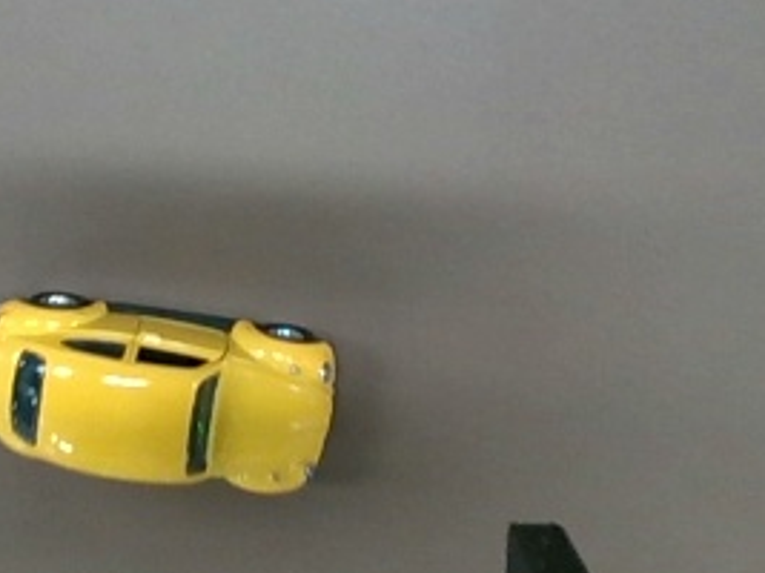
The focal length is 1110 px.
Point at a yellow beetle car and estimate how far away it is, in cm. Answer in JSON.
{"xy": [118, 391], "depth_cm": 30.4}
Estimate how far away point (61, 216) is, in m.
0.335
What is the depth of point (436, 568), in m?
0.347
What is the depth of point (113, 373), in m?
0.305
